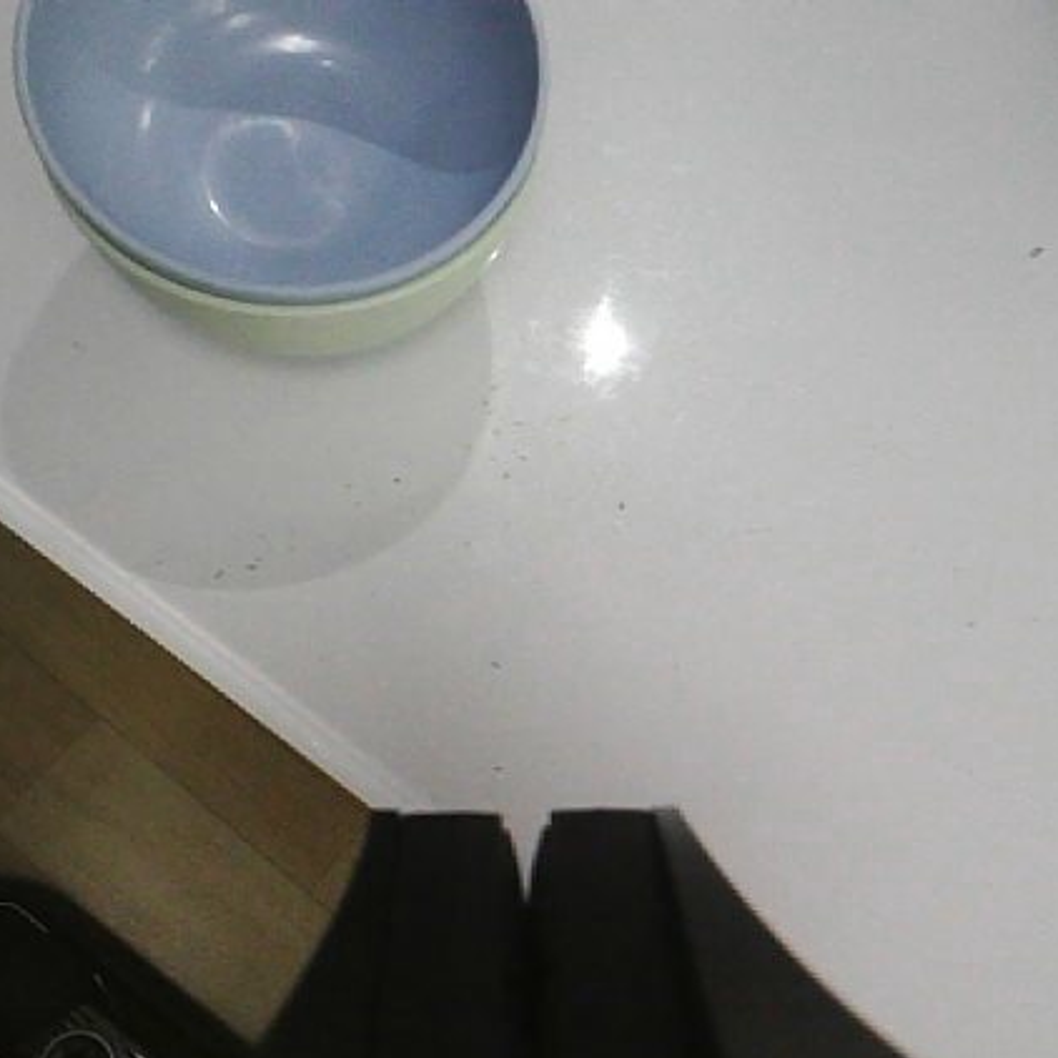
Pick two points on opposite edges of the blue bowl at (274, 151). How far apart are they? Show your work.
Actual span ≈ 12.2 cm
Opposite edges: (38, 152), (532, 152)
Apparent span = 532 − 38 = 494 px
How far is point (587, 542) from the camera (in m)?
0.354
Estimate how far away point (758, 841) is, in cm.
32.6
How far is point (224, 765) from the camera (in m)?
1.184
